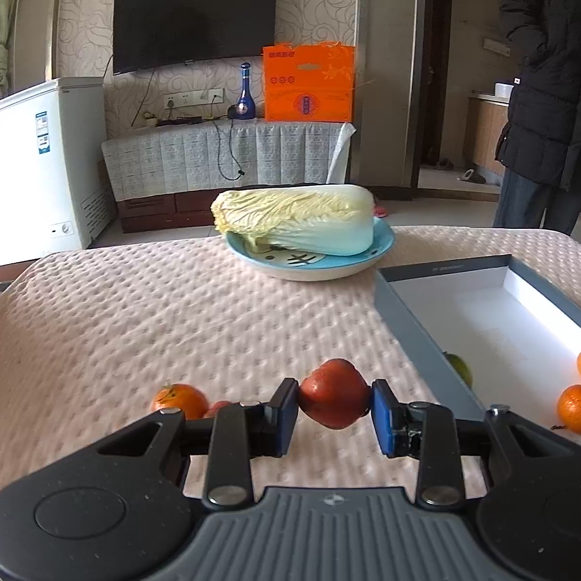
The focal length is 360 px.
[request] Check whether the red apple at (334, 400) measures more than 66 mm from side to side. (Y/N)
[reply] N
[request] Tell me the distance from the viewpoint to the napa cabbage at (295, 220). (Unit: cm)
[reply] The napa cabbage at (295, 220) sits about 39.8 cm away.
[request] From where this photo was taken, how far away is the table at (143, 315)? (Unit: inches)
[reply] About 13.0 in.
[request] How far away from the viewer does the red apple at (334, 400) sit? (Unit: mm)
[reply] About 136 mm from the camera.
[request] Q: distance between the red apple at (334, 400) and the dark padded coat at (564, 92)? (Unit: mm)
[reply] Around 1284 mm.
